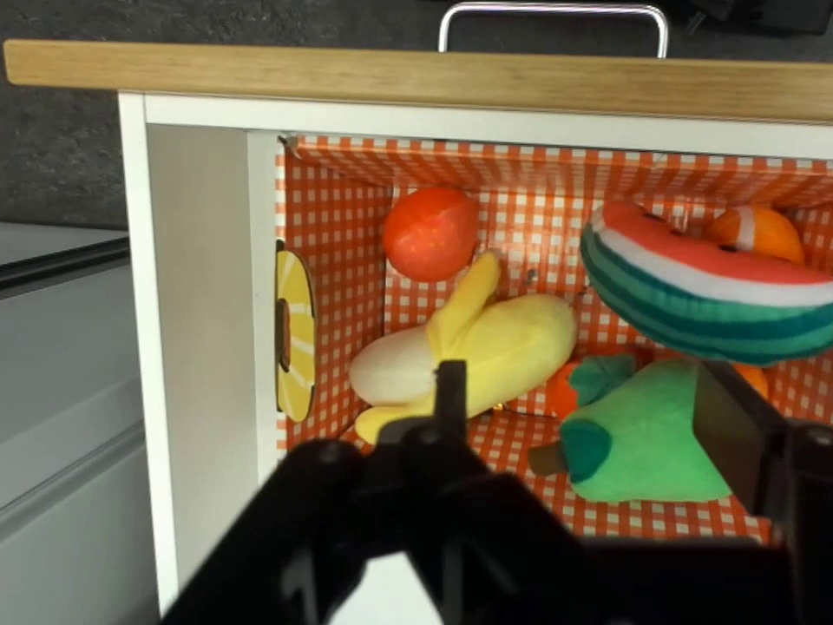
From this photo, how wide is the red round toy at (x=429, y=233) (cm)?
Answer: Roughly 5.0 centimetres.
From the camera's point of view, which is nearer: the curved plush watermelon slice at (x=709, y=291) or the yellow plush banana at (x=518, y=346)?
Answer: The curved plush watermelon slice.
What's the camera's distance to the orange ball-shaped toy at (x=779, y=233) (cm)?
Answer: Roughly 30.4 centimetres.
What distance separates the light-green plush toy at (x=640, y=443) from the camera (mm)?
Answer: Roughly 277 millimetres.
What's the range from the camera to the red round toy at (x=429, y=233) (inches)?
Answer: Roughly 12.9 inches.
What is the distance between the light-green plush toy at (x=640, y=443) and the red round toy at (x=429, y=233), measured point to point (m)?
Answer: Roughly 0.145 metres.
